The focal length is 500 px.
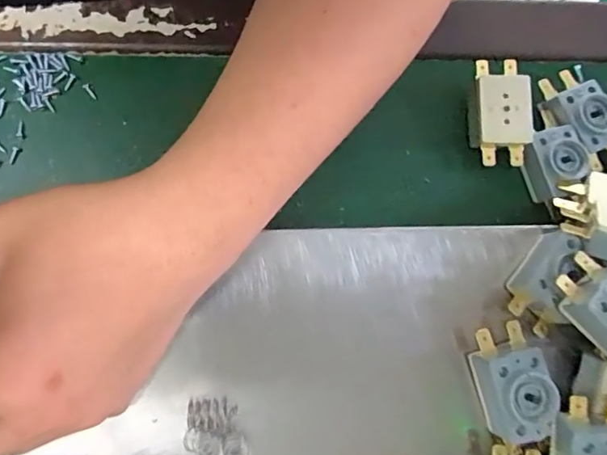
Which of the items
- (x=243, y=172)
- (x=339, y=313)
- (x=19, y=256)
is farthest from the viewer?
(x=339, y=313)

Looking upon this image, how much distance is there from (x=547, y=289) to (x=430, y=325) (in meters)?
0.05

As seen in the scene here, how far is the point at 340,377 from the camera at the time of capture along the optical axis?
24.9 centimetres

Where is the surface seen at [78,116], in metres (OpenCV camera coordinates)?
(-0.122, -0.060, 0.250)

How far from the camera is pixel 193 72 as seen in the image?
0.866ft

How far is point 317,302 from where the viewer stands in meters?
0.24

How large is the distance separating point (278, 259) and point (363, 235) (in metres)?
0.04

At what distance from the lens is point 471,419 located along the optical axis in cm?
26.3

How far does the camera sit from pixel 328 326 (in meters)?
0.25

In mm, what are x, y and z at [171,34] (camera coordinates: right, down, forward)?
(-74, -109, 263)

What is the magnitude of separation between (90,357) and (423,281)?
16.0 cm

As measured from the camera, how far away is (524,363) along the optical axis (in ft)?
0.80

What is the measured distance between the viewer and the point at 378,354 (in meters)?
0.25

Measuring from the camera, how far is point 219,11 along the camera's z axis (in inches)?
10.53

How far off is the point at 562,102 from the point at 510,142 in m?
0.04

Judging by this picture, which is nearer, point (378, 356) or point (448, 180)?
point (378, 356)

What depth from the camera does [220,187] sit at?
0.609 ft

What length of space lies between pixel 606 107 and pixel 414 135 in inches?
3.89

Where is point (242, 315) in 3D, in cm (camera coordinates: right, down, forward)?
(-3.0, 4.0, 23.8)

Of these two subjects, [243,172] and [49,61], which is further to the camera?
[49,61]

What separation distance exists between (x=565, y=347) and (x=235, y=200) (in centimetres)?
18.1

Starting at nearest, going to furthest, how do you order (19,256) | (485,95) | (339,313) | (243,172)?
(19,256) < (243,172) < (339,313) < (485,95)
